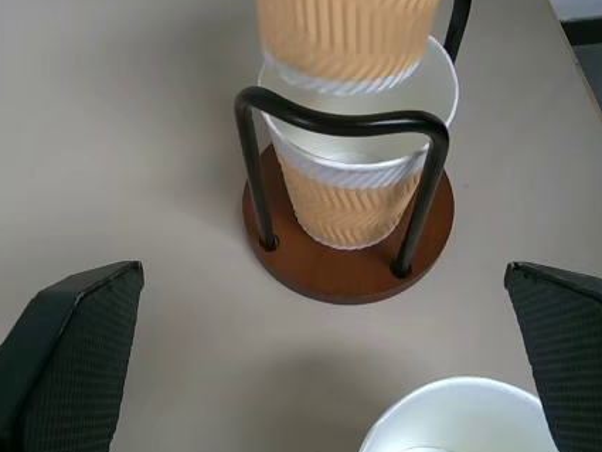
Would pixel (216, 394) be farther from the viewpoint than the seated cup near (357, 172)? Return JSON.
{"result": true}
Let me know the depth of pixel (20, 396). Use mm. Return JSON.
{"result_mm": 59}
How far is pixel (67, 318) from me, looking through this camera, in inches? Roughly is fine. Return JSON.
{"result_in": 3}
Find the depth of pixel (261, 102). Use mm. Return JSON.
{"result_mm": 177}
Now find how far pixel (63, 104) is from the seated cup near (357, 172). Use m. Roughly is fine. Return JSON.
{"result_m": 0.21}
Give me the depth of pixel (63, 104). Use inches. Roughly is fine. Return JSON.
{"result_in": 13}
